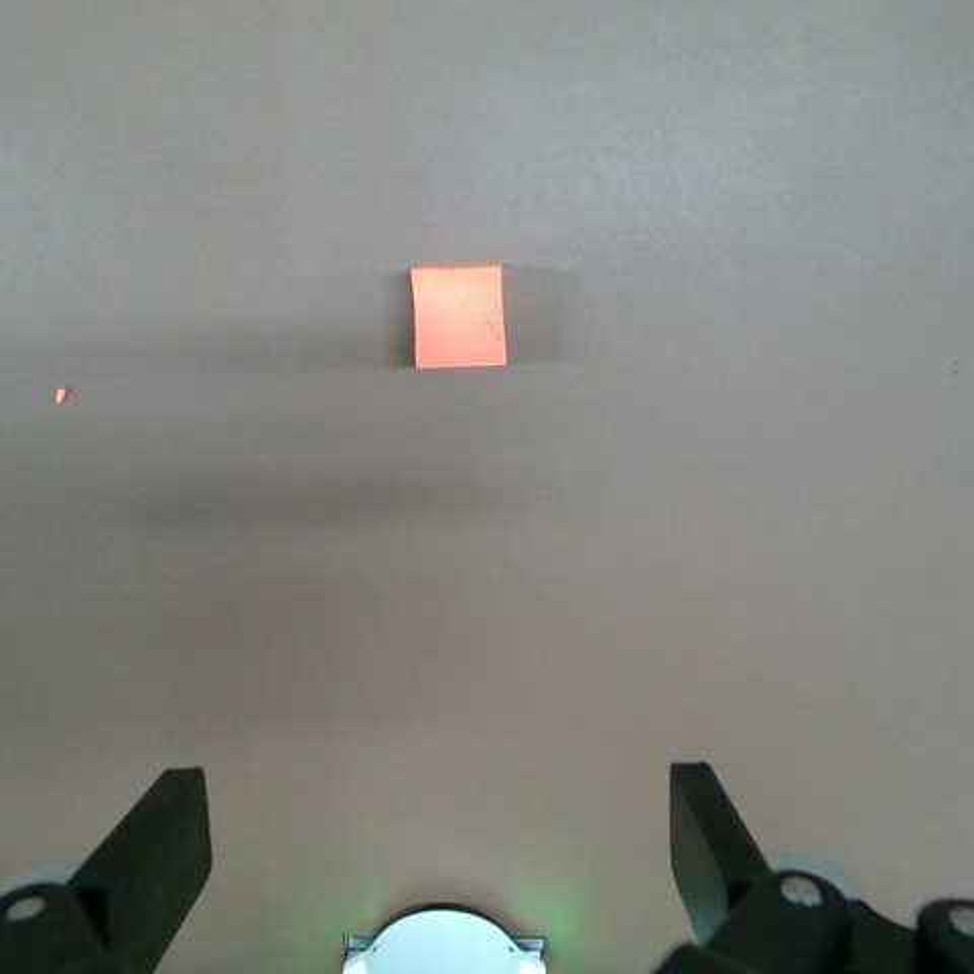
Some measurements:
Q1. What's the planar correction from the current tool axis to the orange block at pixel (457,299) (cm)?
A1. 0.8 centimeters to the left; 14.2 centimeters up

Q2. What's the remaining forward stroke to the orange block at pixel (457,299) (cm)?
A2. about 36.0 centimeters

